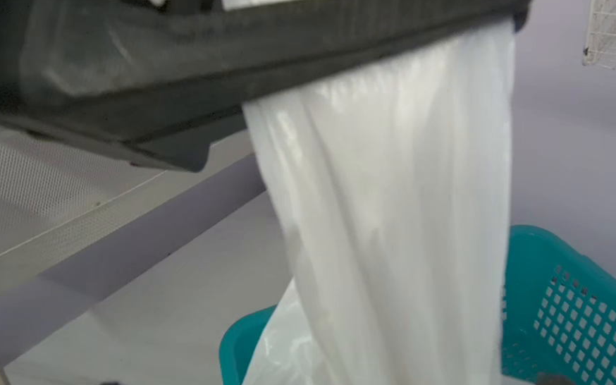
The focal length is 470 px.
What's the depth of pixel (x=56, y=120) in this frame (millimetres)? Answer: The depth is 70 millimetres.
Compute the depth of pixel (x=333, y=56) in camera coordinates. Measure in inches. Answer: Close to 2.9 inches.
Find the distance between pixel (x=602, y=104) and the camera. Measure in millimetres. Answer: The camera is 480 millimetres from pixel (x=602, y=104).
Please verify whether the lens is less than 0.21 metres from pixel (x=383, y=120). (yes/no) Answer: Yes.
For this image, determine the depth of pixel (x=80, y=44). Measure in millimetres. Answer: The camera is 67 millimetres from pixel (x=80, y=44).
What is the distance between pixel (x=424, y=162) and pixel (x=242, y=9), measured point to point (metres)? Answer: Best guess: 0.040 metres.
